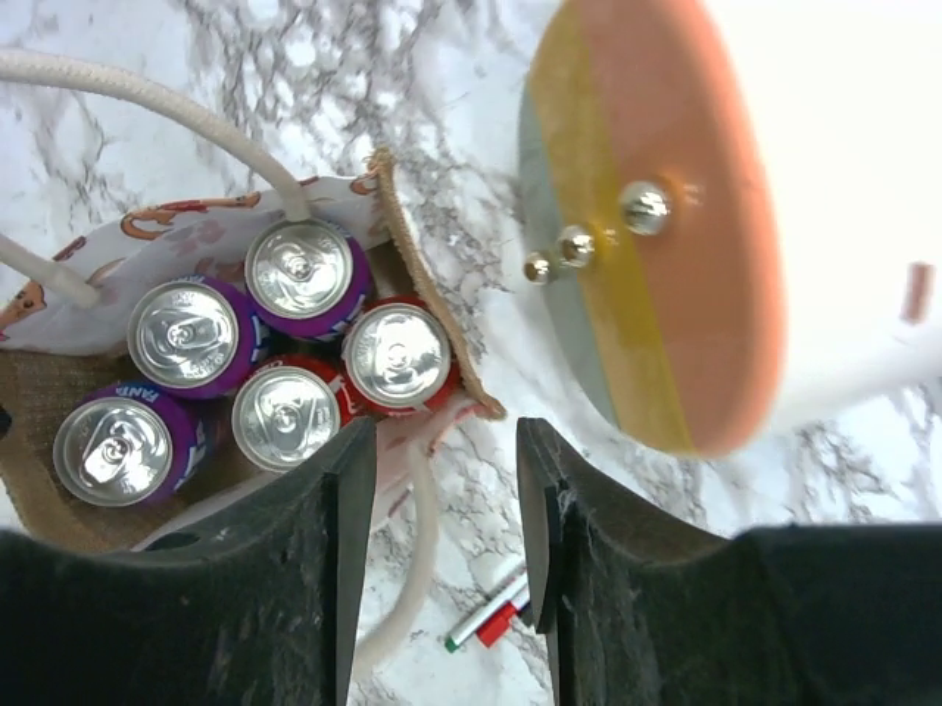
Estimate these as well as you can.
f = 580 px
Q: Determine if the end effector, advanced 200 mm along its pointing direction, would still be short of the red can at (x=404, y=371).
A: No
Q: Is the purple can at (x=197, y=337) within a radius of 100 mm around the gripper fingertips?
A: No
